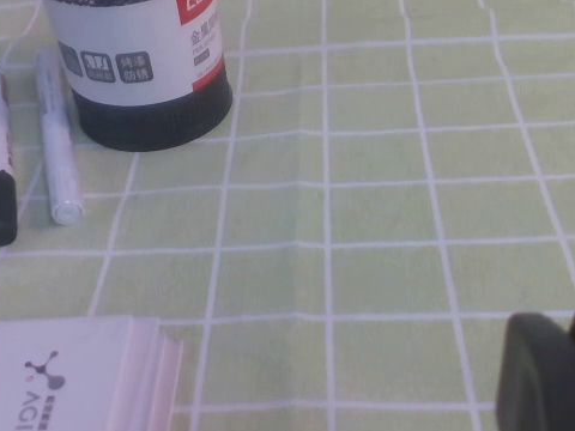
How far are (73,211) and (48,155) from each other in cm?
4.3

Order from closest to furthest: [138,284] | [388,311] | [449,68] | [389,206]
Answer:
[388,311]
[138,284]
[389,206]
[449,68]

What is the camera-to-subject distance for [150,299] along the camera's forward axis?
0.950 feet

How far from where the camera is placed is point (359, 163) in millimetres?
342

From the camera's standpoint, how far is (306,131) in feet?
1.197

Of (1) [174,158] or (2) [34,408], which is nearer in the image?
(2) [34,408]

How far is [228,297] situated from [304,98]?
14.1 cm

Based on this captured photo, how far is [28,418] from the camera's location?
0.238m

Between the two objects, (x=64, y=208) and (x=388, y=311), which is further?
(x=64, y=208)

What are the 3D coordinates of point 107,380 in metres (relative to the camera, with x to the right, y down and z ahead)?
(-0.062, 0.056, 0.246)

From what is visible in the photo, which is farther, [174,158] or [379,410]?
[174,158]

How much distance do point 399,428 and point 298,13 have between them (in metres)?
0.294

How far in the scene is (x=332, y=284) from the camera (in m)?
0.288

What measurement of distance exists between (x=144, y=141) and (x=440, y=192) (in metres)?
0.147

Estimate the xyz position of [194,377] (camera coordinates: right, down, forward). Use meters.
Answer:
(-0.034, 0.059, 0.260)

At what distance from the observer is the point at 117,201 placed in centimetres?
33.7

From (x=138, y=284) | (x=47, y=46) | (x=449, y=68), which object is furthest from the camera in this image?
(x=47, y=46)

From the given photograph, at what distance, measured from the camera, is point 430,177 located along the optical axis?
0.331m

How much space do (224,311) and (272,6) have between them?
251 mm

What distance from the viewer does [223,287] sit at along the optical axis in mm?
291

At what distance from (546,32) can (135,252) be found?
0.858 ft

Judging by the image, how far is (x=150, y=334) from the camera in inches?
10.39

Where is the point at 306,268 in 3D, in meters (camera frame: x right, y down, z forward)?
(0.008, 0.022, 0.295)
